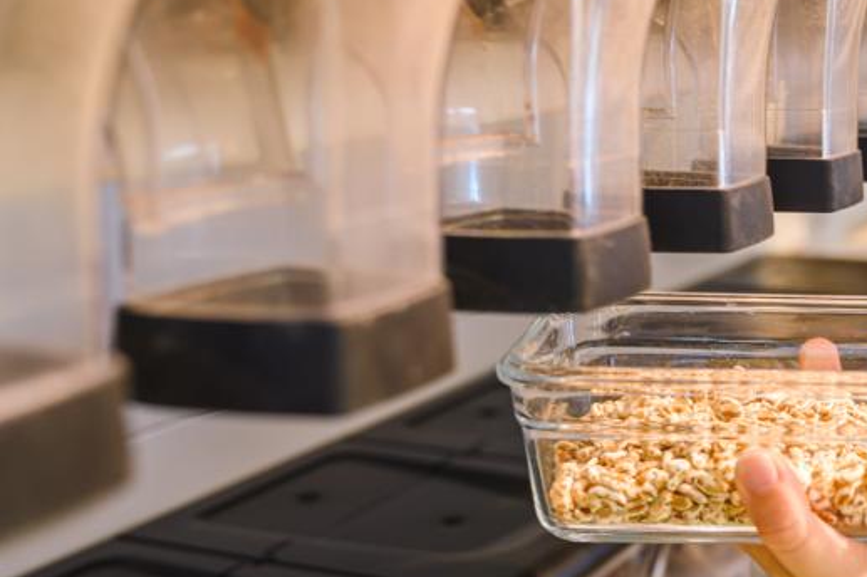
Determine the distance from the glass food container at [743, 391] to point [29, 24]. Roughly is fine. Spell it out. fifteen inches
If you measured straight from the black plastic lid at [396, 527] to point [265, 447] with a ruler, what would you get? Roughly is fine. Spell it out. eight inches
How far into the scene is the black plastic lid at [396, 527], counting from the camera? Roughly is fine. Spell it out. forty-four inches
